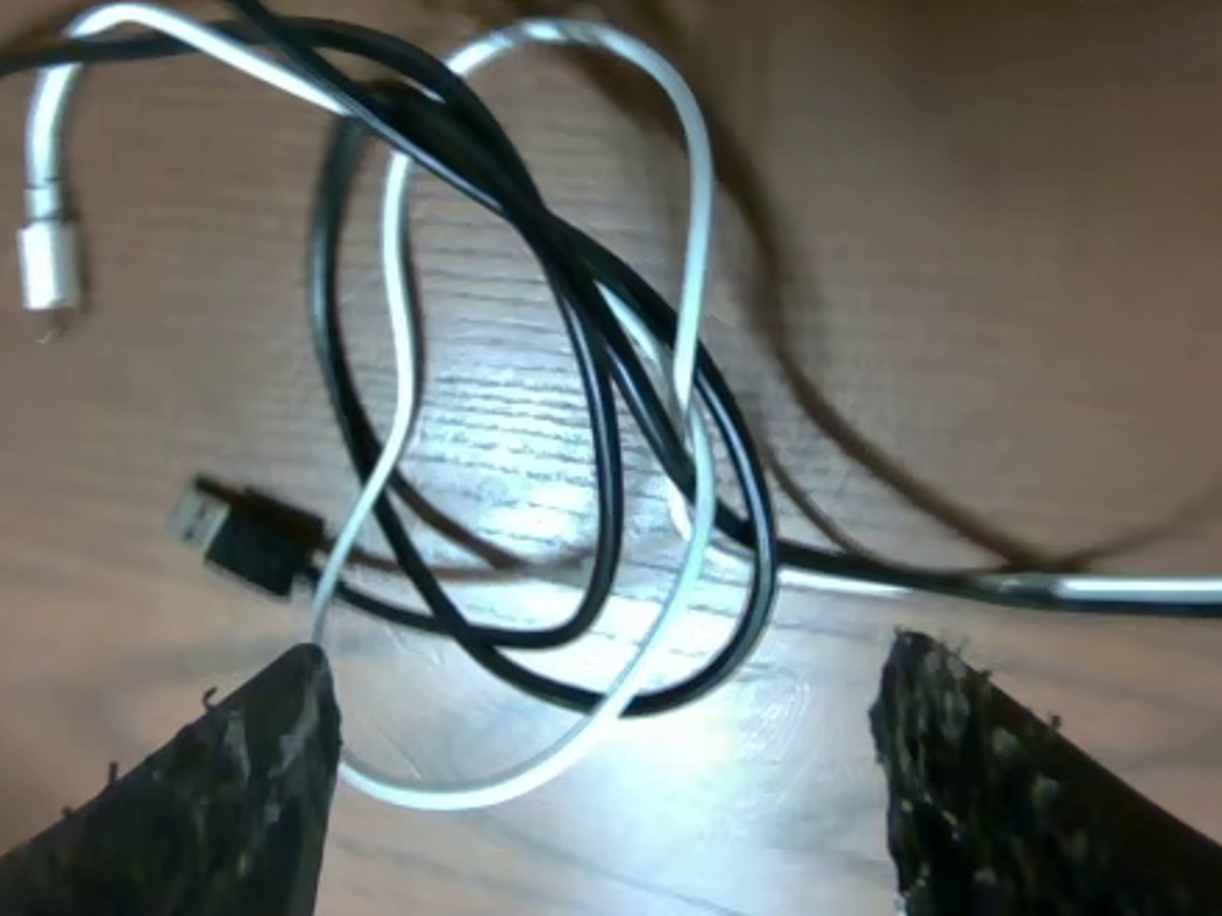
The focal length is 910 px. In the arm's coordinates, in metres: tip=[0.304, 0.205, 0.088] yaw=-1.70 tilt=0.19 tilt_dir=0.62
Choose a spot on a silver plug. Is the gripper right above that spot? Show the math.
Silver plug: at (43, 265)
Spot straight below the gripper: (652, 469)
Gap right in the picture ≈ -0.134 m
Gap up in the picture ≈ 0.034 m
Picture right, in the arm's axes = (cos(yaw), sin(yaw)) = (cos(-1.70), sin(-1.70)) = (-0.129, -0.992)
Picture up, in the arm's axes = (-sin(yaw), cos(yaw)) = (0.992, -0.129)
Move = gap right * picture right + gap up * picture up = -0.134 * (-0.129, -0.992) + 0.034 * (0.992, -0.129) = (0.051, 0.129) m
New position = tip + move = (0.304, 0.205) + (0.051, 0.129) = (0.355, 0.334) m
Distance to move = sqrt(0.051^2 + 0.129^2) = 0.139 m
Lined up (within 0.02 m)? 0.139 >= 0.02, so no
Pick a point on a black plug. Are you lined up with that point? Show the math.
Black plug: at (240, 527)
Spot straight below the gripper: (652, 469)
Gap right in the picture ≈ -0.095 m
Gap up in the picture ≈ -0.024 m
Picture right, in the arm's axes = (cos(yaw), sin(yaw)) = (cos(-1.70), sin(-1.70)) = (-0.129, -0.992)
Picture up, in the arm's axes = (-sin(yaw), cos(yaw)) = (0.992, -0.129)
Move = gap right * picture right + gap up * picture up = -0.095 * (-0.129, -0.992) + (-0.024) * (0.992, -0.129) = (-0.012, 0.097) m
New position = tip + move = (0.304, 0.205) + (-0.012, 0.097) = (0.292, 0.302) m
Distance to move = sqrt((-0.012)^2 + 0.097^2) = 0.098 m
Lined up (within 0.02 m)? 0.098 >= 0.02, so no
